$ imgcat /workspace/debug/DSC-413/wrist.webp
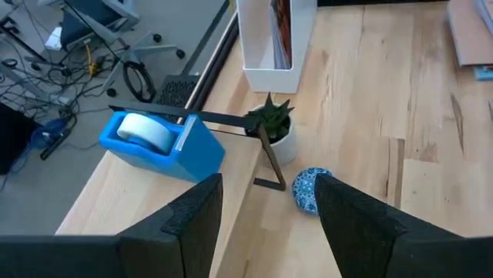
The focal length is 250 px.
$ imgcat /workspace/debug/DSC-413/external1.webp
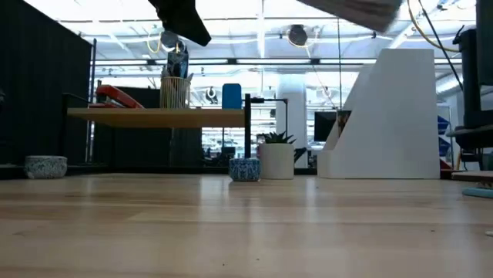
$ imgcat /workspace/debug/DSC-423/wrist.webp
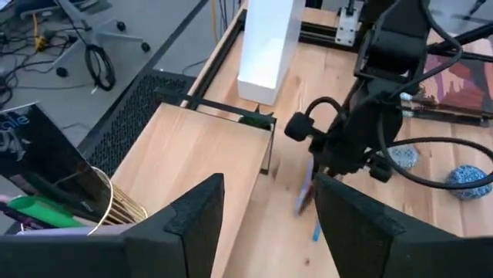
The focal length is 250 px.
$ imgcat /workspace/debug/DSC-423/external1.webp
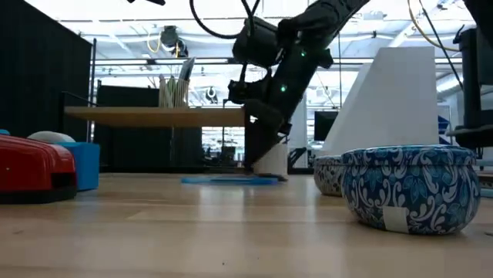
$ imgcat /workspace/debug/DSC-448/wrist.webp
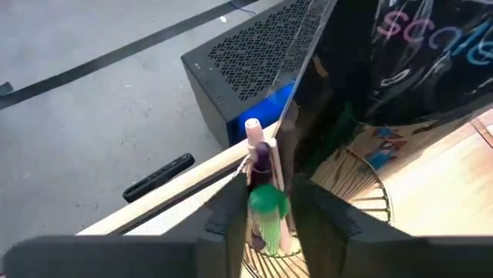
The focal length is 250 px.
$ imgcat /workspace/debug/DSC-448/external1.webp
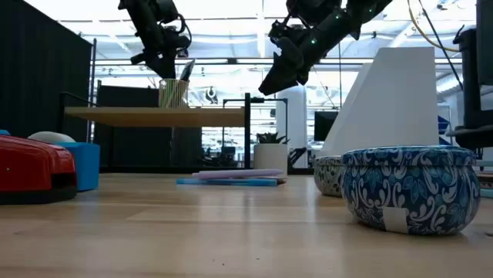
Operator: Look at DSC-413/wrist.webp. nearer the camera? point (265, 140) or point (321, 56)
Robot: point (265, 140)
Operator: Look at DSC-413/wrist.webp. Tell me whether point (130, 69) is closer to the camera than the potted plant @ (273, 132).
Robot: No.
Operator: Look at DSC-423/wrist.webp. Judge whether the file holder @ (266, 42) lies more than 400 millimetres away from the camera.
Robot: Yes.
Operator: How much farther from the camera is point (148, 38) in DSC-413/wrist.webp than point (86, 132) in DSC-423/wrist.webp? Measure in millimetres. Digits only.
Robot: 624
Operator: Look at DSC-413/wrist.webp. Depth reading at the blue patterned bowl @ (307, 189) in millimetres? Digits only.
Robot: 328
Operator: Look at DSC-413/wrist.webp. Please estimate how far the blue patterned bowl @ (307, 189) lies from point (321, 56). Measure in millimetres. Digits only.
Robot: 293
